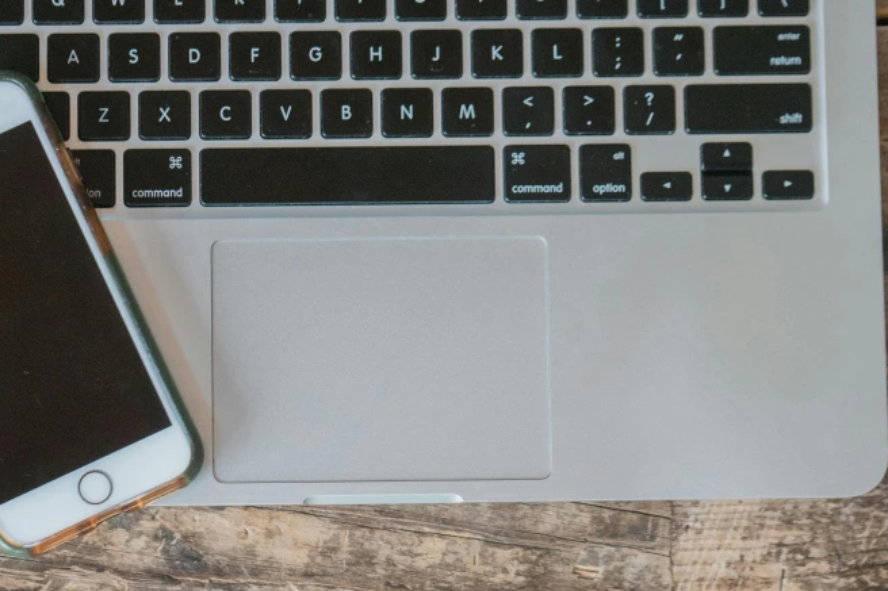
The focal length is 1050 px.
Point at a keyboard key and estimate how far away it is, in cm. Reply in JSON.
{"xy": [347, 175], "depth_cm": 33.1}
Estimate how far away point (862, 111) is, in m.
0.332
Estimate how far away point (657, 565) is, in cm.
36.5
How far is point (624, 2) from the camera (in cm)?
33.0
